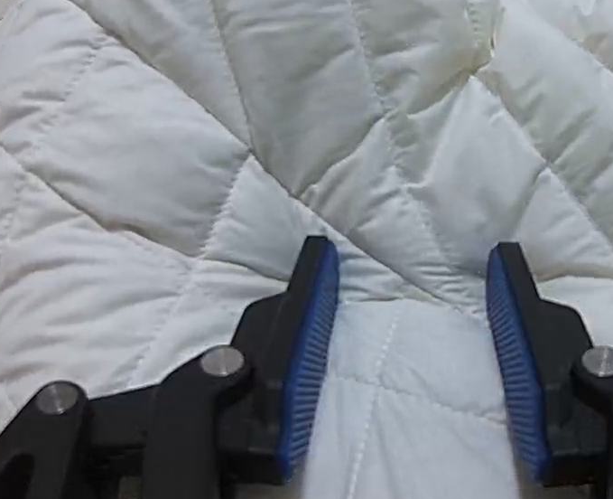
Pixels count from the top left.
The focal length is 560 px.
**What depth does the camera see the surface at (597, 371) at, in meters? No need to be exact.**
Roughly 0.07 m from the viewpoint.

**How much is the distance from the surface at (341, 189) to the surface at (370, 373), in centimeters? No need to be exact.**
roughly 5 cm

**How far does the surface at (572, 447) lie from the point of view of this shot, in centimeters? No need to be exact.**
Depth: 7 cm.

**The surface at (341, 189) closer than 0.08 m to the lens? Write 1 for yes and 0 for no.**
0

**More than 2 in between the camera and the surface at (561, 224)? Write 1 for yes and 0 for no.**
1

